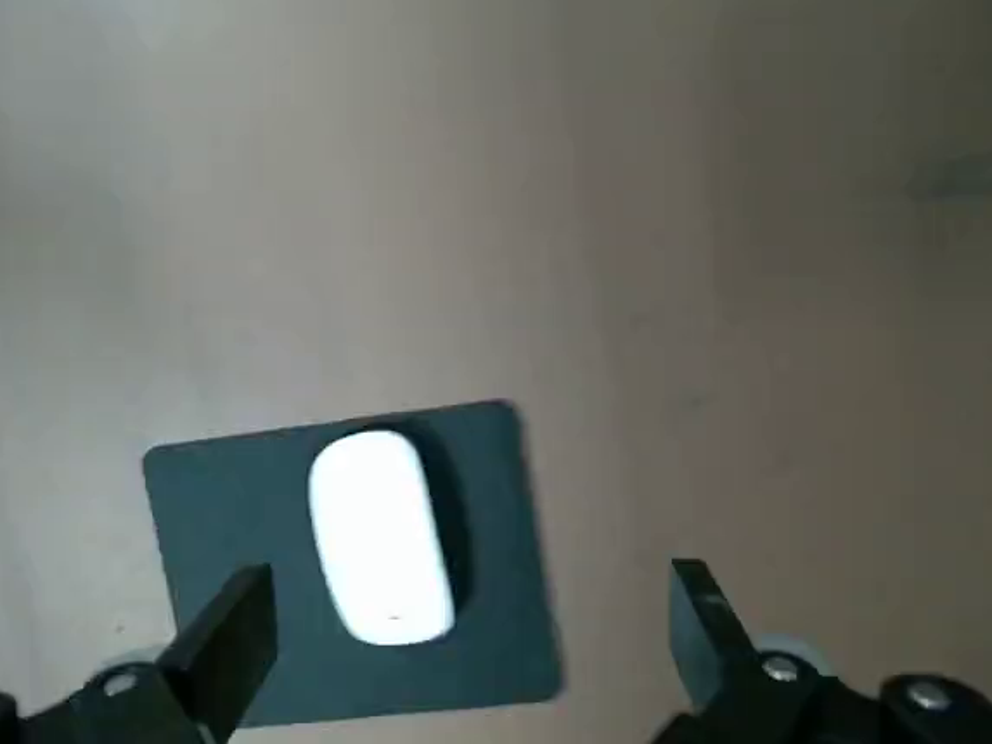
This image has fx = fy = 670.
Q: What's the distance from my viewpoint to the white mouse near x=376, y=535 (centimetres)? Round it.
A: 34 centimetres
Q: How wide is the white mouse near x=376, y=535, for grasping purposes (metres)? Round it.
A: 0.06 metres
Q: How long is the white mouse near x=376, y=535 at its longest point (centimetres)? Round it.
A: 11 centimetres
